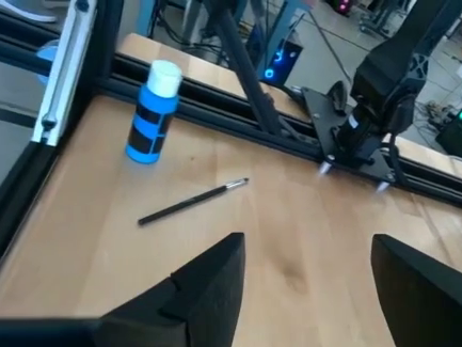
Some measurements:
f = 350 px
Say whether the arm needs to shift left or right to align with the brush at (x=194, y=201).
left
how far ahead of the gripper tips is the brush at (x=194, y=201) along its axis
0.217 metres
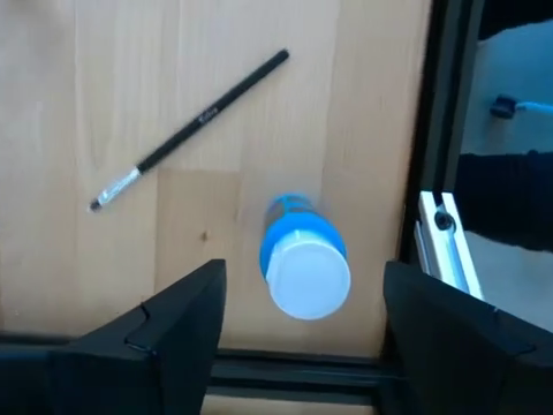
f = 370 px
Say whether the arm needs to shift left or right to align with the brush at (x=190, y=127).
left
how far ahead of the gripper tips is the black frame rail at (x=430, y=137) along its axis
0.116 metres
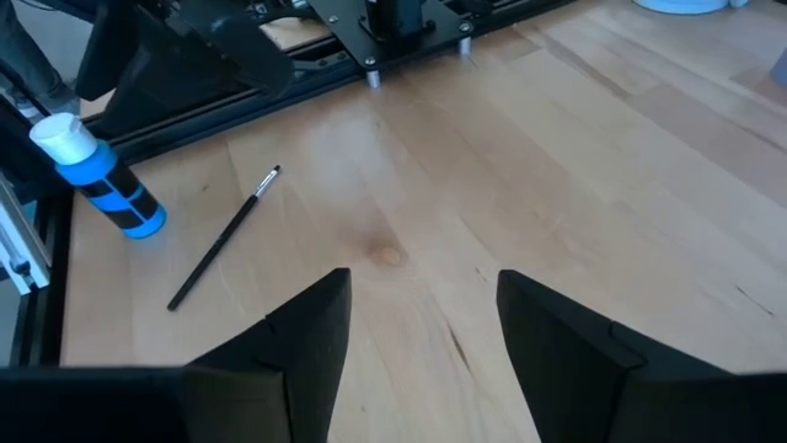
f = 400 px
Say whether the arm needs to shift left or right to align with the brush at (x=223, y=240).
left
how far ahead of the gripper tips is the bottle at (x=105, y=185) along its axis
0.164 metres
